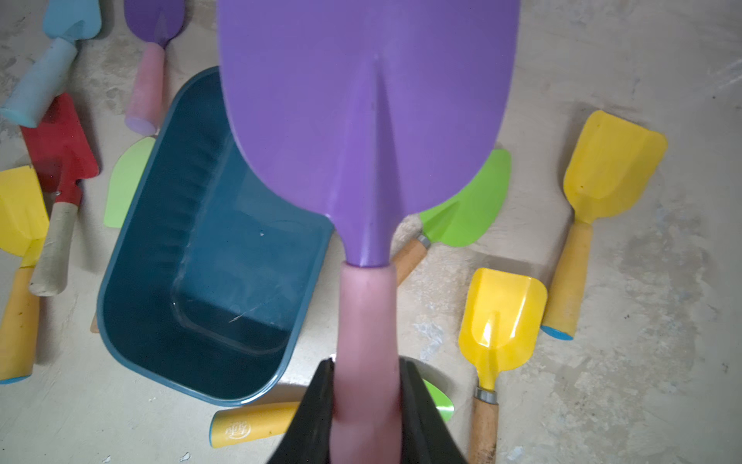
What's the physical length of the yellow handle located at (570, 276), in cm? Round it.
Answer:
11 centimeters.
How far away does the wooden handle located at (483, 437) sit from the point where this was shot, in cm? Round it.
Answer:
23 centimeters.
